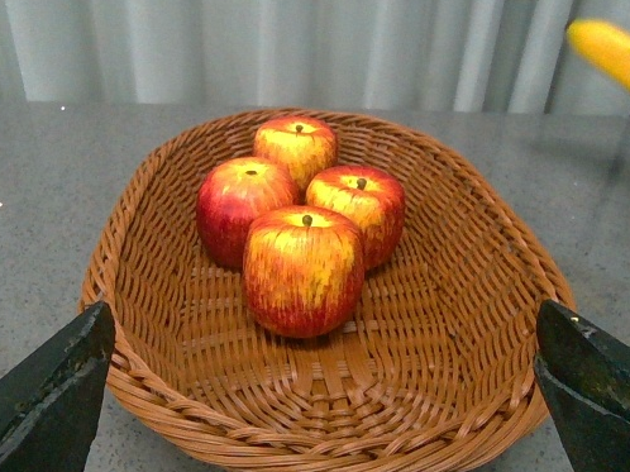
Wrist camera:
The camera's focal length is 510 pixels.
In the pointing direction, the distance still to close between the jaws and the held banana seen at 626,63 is 31.4 cm.
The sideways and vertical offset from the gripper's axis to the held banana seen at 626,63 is 26.9 cm to the right and 3.2 cm down.
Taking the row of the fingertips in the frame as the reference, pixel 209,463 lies below it.
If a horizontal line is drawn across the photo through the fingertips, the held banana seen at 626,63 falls above it.
